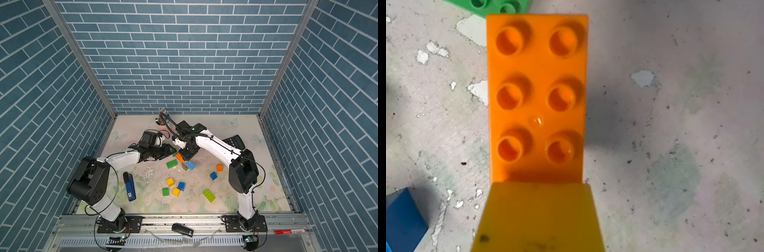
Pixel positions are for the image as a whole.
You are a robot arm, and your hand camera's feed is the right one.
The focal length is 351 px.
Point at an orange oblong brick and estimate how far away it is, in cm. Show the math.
Position in the image: (537, 93)
Edge pixels: (488, 99), (585, 99)
Apparent size = 585 - 488 = 97 px
True size: about 3.0 cm
Distance = focal length * true size / apparent size = 351 * 3.0 / 97 = 10.9 cm
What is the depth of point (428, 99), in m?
0.221
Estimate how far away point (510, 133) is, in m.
0.108
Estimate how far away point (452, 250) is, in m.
0.242
